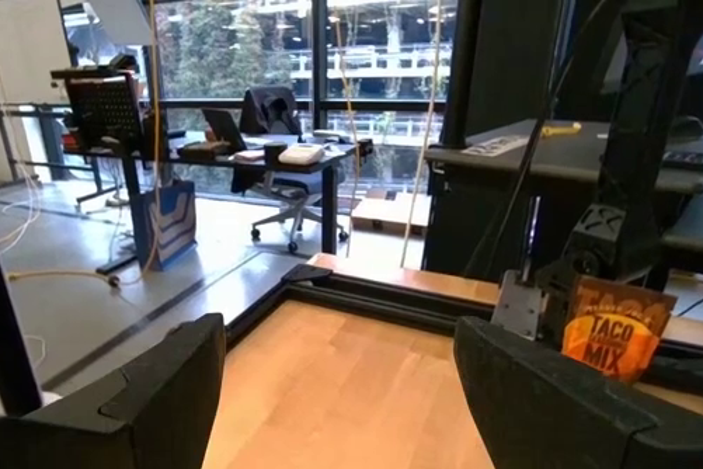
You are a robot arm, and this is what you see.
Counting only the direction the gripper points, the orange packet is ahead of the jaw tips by 0.291 metres.
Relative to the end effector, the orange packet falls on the right.
